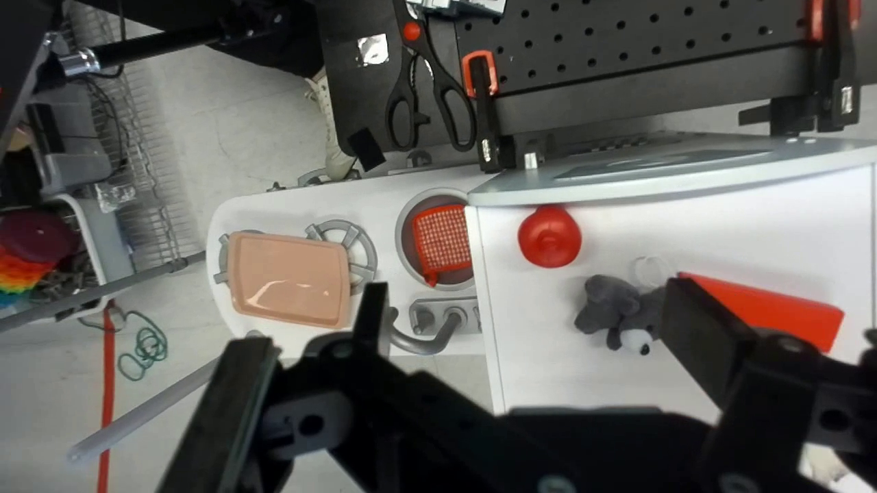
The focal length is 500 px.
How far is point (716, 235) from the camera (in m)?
0.33
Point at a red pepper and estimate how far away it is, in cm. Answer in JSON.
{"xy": [549, 236], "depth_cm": 31.4}
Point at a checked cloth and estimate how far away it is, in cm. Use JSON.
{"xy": [442, 236], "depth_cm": 80.5}
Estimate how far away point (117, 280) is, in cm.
133.4
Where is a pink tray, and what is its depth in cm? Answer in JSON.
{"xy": [288, 280], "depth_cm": 83.4}
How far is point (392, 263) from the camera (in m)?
0.81
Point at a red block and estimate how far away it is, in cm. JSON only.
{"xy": [773, 308], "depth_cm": 31.6}
